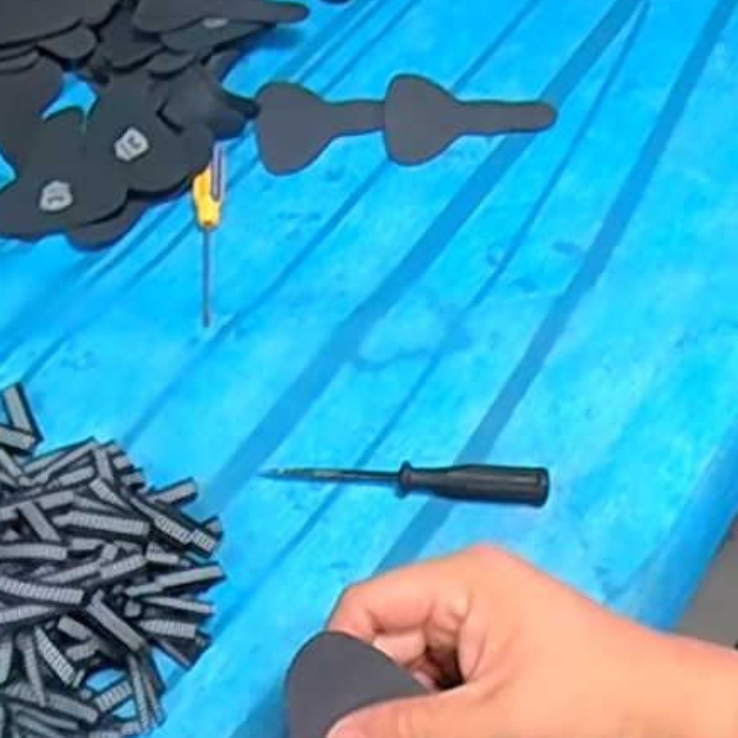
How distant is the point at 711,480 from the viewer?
478 mm

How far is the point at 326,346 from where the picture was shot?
526 millimetres

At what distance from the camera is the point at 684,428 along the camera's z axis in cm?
48.7

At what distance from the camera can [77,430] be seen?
0.510 metres

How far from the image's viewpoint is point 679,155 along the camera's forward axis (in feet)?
1.930

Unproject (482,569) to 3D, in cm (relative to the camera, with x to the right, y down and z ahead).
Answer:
(4.2, 7.3, 37.5)

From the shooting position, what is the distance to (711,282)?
0.528 m

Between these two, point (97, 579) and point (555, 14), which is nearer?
point (97, 579)

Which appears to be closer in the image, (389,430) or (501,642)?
(501,642)

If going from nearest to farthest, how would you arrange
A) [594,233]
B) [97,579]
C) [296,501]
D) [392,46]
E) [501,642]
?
[501,642], [97,579], [296,501], [594,233], [392,46]

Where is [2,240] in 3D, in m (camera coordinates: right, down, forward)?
(-0.201, -0.071, 0.582)

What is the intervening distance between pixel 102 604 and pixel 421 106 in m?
0.350

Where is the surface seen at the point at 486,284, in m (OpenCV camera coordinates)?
(0.062, -0.045, 0.542)

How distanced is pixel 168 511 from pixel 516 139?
0.296m

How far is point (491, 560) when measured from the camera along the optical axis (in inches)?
14.91

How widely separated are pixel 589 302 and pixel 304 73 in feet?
0.797

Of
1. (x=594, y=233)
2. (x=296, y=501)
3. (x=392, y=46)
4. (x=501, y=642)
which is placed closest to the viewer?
(x=501, y=642)

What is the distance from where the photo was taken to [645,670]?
0.363 meters

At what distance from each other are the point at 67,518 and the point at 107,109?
266mm

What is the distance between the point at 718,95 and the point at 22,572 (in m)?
0.467

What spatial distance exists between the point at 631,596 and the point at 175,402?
0.236m

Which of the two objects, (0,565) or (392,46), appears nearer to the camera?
(0,565)

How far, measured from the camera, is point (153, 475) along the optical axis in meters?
0.492
